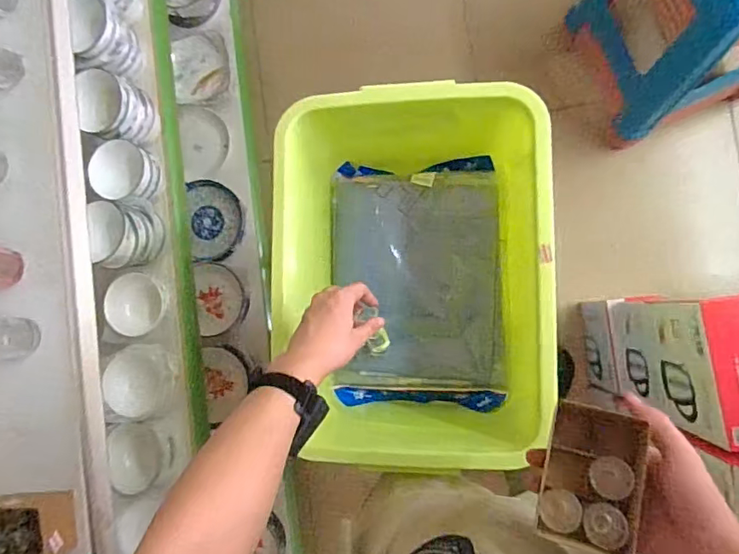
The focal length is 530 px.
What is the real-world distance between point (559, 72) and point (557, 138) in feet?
0.586

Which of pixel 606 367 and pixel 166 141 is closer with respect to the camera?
pixel 166 141

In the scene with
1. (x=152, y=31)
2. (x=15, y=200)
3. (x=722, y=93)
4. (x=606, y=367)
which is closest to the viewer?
(x=15, y=200)

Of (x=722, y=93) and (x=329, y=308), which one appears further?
(x=722, y=93)

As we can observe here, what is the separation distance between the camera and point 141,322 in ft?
3.240

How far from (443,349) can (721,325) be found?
40.3 centimetres

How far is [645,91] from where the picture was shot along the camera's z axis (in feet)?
3.850

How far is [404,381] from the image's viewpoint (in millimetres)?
937

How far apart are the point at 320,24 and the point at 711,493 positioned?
1.716 metres

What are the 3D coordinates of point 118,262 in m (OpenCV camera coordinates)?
(-0.423, -0.025, 0.883)

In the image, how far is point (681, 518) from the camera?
1.387 feet

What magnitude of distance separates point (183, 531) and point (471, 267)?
25.65 inches

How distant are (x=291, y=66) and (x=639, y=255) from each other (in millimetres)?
1230

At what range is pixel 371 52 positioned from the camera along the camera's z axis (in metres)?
1.758

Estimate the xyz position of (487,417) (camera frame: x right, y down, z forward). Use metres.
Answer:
(0.197, 0.236, 0.900)

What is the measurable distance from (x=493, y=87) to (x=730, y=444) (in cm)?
57.6

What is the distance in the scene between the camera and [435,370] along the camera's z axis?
927mm

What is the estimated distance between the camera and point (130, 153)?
3.262ft

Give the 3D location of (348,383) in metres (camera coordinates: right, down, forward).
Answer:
(-0.039, 0.191, 0.953)

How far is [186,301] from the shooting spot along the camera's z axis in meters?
1.022

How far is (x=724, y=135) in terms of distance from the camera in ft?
4.453

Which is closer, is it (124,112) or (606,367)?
(124,112)

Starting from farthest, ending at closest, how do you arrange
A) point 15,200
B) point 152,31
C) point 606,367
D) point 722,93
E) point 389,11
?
point 389,11, point 722,93, point 606,367, point 152,31, point 15,200
